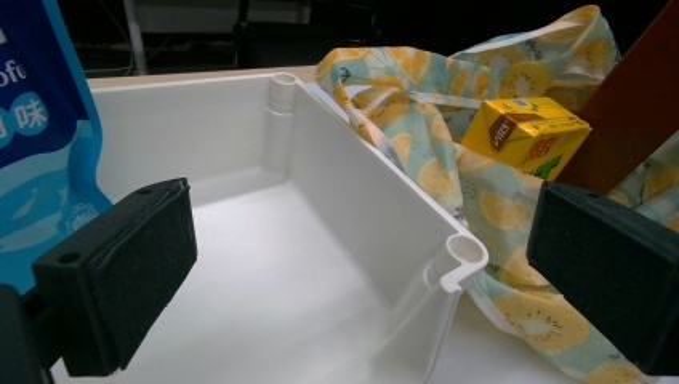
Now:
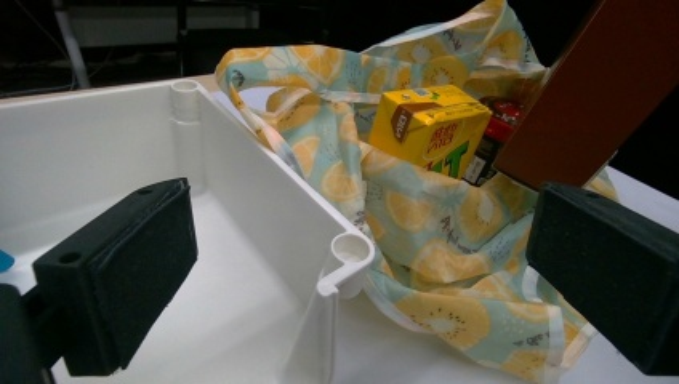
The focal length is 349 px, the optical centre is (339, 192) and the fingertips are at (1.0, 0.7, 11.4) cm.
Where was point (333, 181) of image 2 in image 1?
[429, 177]
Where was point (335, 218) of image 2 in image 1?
[444, 217]
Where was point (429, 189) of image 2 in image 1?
[526, 191]
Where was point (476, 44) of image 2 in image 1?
[559, 54]
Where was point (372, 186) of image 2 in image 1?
[465, 185]
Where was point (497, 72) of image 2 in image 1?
[580, 81]
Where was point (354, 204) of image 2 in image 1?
[453, 199]
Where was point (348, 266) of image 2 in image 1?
[466, 266]
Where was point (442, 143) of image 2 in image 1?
[539, 154]
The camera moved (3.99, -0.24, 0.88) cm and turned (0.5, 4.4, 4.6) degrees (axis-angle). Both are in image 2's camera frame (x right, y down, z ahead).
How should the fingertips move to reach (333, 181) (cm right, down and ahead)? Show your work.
Same point in image 1: (429, 177)
Lens distortion: small
Corrected for the turn = (429, 177) rotated by (-0.5, -4.4, -4.6) degrees = (400, 174)
Shift in x = 400 − 333 = 67 px
Pixels from centre = 400 − 339 = 61 px
Depth = (focal length × move right − pixels from centre × move ahead) / shift = (349 × 3.99 − 61 × 0.88) / 67 = (1392.51 − 53.68) / 67 = 1338.83 / 67 = 20.0 cm
Right of the camera = (x − centre x) × depth / focal length = (333 − 339) × 20.0 / 349 = -0.3 cm
Down from the camera = (y − centre y) × depth / focal length = (181 − 192) × 20.0 / 349 = -0.6 cm
From the fingertips = (right, down, depth) − fingertips = (-0.3, -0.6, 20.0) − (1.0, 0.7, 11.4) = (-1.3, -1.3, 8.6) cm
Is that point where the fingertips would close? no
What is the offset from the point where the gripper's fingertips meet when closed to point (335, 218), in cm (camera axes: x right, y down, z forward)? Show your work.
Same point in image 1: (444, 217)
Lens distortion: small
Corrected for the turn = (444, 217) rotated by (-0.5, -4.4, -4.6) degrees = (417, 212)
Shift in x = 417 − 335 = 82 px
Pixels from centre = 417 − 339 = 78 px
Depth = (focal length × move right − pixels from centre × move ahead) / shift = (349 × 3.99 − 78 × 0.88) / 82 = (1392.51 − 68.64) / 82 = 1323.87 / 82 = 16.1 cm
Right of the camera = (x − centre x) × depth / focal length = (335 − 339) × 16.1 / 349 = -0.2 cm
Down from the camera = (y − centre y) × depth / focal length = (218 − 192) × 16.1 / 349 = 1.2 cm
From the fingertips = (right, down, depth) − fingertips = (-0.2, 1.2, 16.1) − (1.0, 0.7, 11.4) = (-1.2, 0.5, 4.7) cm
Is that point where the fingertips would close? no
